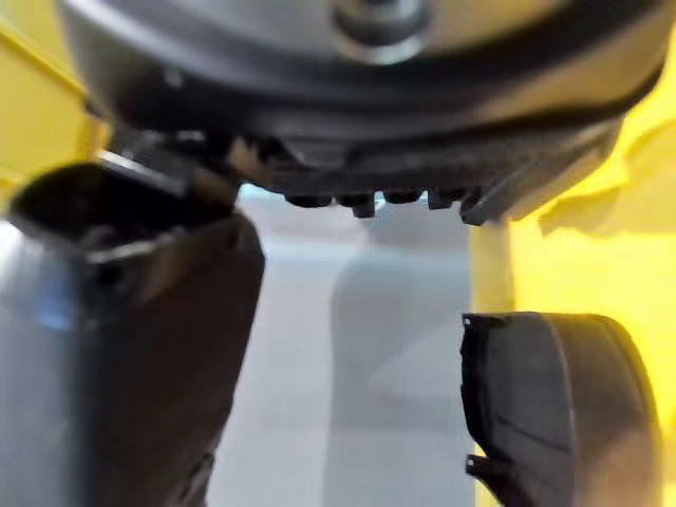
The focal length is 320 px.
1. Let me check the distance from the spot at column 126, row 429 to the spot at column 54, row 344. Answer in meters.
0.017 meters
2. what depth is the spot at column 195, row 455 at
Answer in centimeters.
6.2 centimeters
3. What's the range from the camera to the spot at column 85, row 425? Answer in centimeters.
4.1 centimeters
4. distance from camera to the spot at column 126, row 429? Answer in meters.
0.046 meters
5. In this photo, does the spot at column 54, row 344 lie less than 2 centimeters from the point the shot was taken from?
no
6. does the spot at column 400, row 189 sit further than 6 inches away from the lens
no
